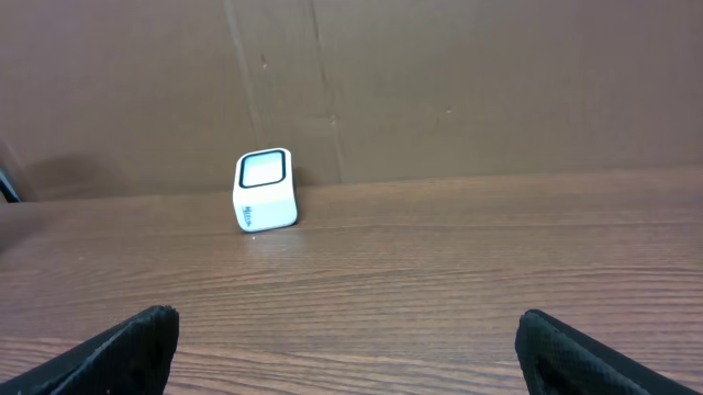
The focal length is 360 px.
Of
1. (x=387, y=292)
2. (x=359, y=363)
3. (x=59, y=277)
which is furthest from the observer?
(x=59, y=277)

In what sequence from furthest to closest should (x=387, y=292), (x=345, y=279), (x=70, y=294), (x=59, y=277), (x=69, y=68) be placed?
(x=69, y=68) → (x=59, y=277) → (x=70, y=294) → (x=345, y=279) → (x=387, y=292)

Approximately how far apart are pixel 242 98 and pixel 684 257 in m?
0.631

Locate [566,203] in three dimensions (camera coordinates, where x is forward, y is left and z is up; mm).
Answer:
(482, -297, -10)

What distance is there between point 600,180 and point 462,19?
312 millimetres

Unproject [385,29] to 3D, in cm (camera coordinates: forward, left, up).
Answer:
(52.7, -5.4, 24.8)

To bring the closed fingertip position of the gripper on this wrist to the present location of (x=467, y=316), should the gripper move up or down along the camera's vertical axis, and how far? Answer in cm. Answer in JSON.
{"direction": "down", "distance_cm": 7.7}

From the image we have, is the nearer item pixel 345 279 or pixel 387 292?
pixel 387 292

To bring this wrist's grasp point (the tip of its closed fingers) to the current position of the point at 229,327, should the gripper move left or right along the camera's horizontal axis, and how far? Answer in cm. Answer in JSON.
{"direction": "left", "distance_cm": 12.1}

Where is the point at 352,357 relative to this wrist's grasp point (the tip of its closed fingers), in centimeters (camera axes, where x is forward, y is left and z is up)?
(21.4, -0.3, -10.5)

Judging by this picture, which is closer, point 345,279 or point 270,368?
point 270,368

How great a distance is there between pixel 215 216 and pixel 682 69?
720 millimetres

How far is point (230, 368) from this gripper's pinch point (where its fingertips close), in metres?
0.272

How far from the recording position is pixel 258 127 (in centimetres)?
63.9

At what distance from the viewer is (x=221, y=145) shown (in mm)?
670

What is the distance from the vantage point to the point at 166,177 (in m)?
0.730

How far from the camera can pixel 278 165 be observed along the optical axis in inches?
21.69

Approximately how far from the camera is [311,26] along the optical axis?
54.4cm

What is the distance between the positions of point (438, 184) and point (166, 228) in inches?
17.90

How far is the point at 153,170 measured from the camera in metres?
0.727

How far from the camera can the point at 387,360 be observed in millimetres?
300

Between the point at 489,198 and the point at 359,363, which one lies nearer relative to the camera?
the point at 359,363

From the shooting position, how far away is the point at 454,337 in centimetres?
31.1

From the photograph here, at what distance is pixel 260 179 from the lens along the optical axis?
52.8 cm

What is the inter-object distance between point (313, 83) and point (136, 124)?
1.213 ft

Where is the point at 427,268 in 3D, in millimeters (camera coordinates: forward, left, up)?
(401, -89, -81)

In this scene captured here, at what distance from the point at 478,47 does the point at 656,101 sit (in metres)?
0.266
